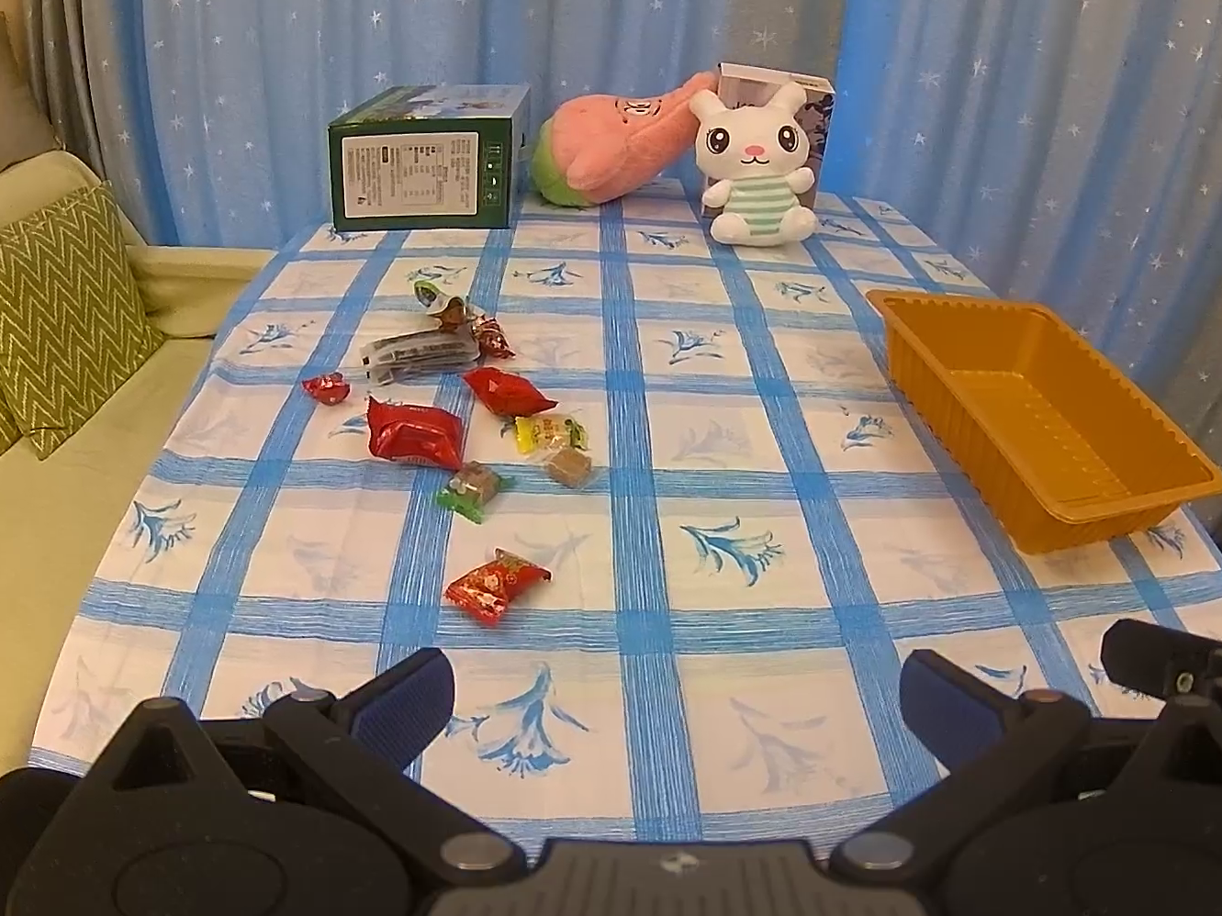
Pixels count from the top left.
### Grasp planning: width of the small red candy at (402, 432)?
About 3.5 cm.

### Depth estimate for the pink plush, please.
About 69.1 cm.

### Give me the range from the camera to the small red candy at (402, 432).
About 38.3 cm.

